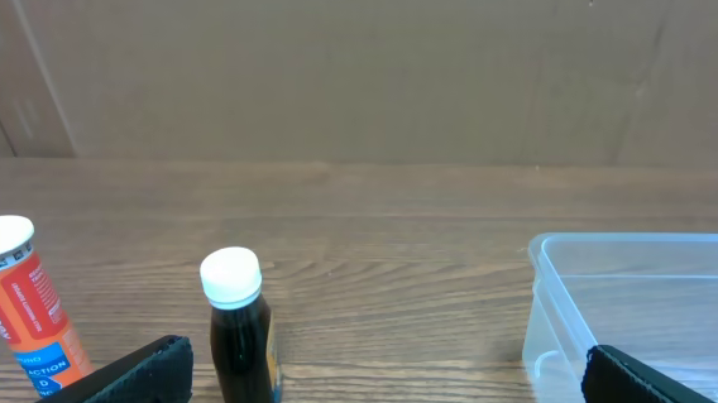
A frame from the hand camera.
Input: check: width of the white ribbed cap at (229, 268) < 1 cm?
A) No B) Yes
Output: A
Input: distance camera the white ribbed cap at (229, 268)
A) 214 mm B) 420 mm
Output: A
